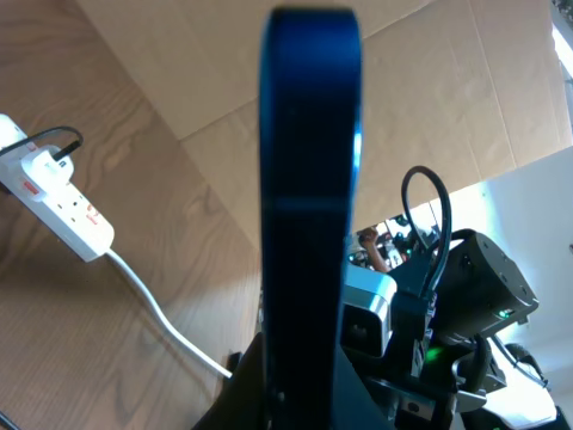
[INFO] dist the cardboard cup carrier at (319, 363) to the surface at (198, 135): Not in the image.
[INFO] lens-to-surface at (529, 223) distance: 161.2 inches.
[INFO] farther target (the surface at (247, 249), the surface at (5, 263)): The surface at (247, 249).
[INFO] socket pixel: (56, 203)
